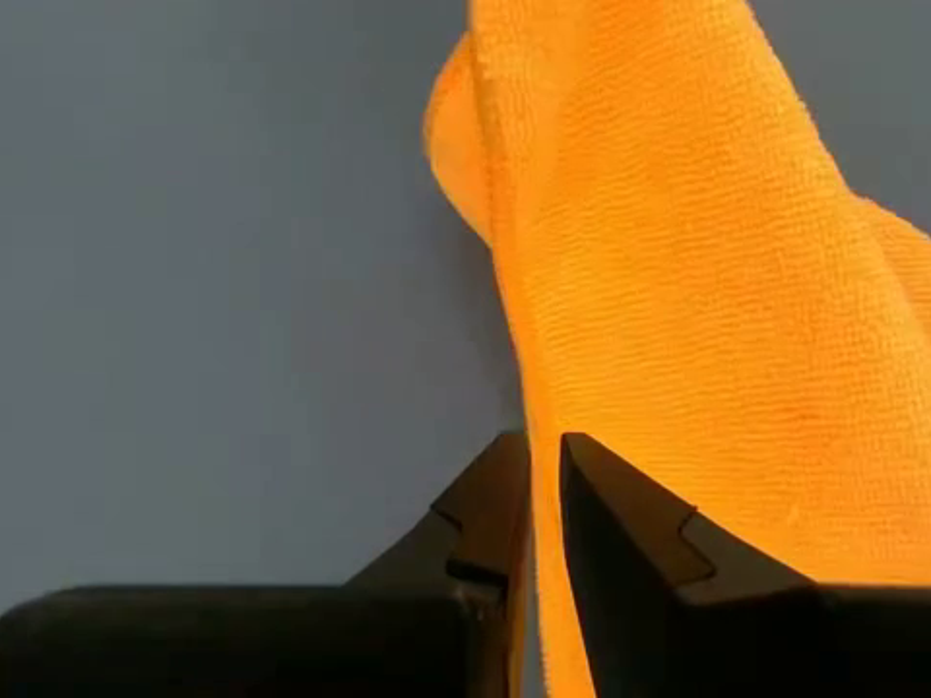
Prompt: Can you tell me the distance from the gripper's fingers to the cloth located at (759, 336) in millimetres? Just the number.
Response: 64

